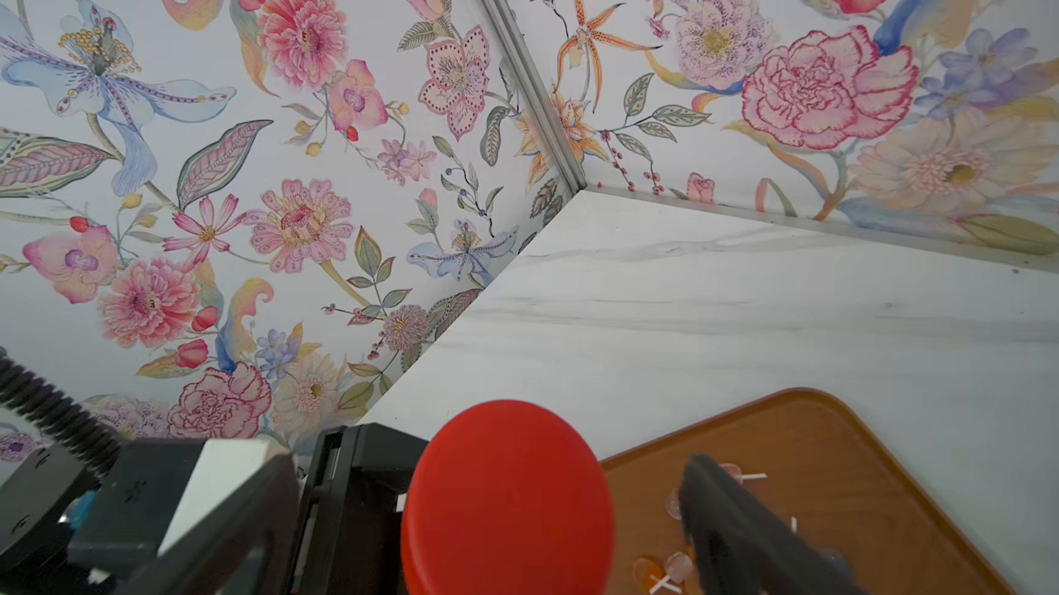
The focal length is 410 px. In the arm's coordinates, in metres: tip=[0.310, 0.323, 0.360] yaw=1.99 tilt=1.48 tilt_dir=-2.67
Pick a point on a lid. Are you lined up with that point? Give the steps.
Lid: at (507, 510)
Going straight down, the gripper lands at: (549, 548)
Error right in the picture ≈ -0.009 m
Error up in the picture ≈ 0.009 m
Picture right, in the arm's axes = (cos(yaw), sin(yaw)) = (cos(1.99), sin(1.99)) = (-0.407, 0.913)
Picture up, in the arm's axes = (-sin(yaw), cos(yaw)) = (-0.913, -0.407)
Move = error right × picture right + error up × picture up = -0.009 × (-0.407, 0.913) + 0.009 × (-0.913, -0.407) = (-0.005, -0.012) m
Goal = tip + move = (0.310, 0.323) + (-0.005, -0.012) = (0.305, 0.311) m
Distance to move = √((-0.005)² + (-0.012)²) = 0.013 m
Lined up (within 0.02 m)? 0.013 < 0.02, so yes
